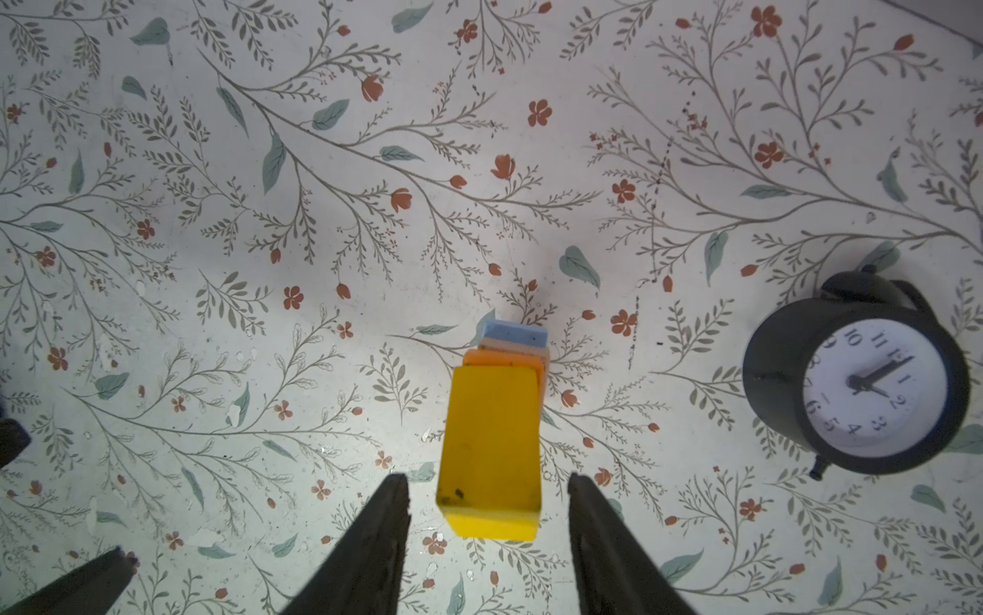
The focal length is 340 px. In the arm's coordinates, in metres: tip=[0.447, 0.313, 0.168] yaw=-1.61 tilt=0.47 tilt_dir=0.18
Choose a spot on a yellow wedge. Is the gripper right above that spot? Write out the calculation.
Yellow wedge: pixel (492, 453)
Where the gripper would land: (491, 462)
Offset right in the image ≈ 0.000 m
Offset up in the image ≈ 0.002 m
Image right, in the arm's axes = (cos(yaw), sin(yaw)) = (cos(-1.61), sin(-1.61)) = (-0.039, -0.999)
Image up, in the arm's axes = (-sin(yaw), cos(yaw)) = (0.999, -0.039)
Move = offset right × image right + offset up × image up = 0.000 × (-0.039, -0.999) + 0.002 × (0.999, -0.039) = (0.002, 0.000) m
New position = tip + move = (0.447, 0.313) + (0.002, 0.000) = (0.449, 0.313) m
Length of the move = √(0.002² + 0.000²) = 0.002 m
Lined up (within 0.02 m)? 0.002 < 0.02, so yes
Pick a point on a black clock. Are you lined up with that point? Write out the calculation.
Black clock: pixel (856, 383)
Where the gripper would land: (491, 462)
Offset right in the image ≈ 0.194 m
Offset up in the image ≈ 0.005 m
Image right, in the arm's axes = (cos(yaw), sin(yaw)) = (cos(-1.61), sin(-1.61)) = (-0.039, -0.999)
Image up, in the arm's axes = (-sin(yaw), cos(yaw)) = (0.999, -0.039)
Move = offset right × image right + offset up × image up = 0.194 × (-0.039, -0.999) + 0.005 × (0.999, -0.039) = (-0.003, -0.194) m
New position = tip + move = (0.447, 0.313) + (-0.003, -0.194) = (0.444, 0.119) m
Length of the move = √((-0.003)² + (-0.194)²) = 0.194 m
Lined up (within 0.02 m)? 0.194 ≥ 0.02, so no
